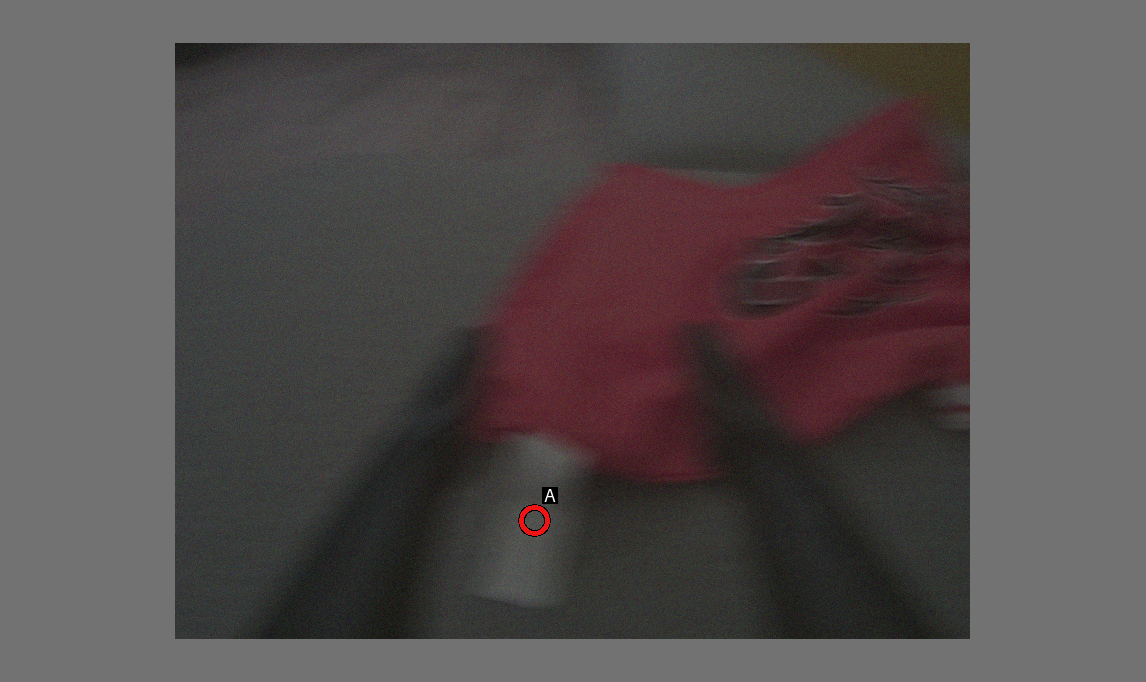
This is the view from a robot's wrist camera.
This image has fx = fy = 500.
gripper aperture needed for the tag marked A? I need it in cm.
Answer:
roughly 2.6 centimeters
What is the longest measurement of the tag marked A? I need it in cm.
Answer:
roughly 5.8 centimeters
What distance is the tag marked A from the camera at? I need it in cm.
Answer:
roughly 19.2 centimeters
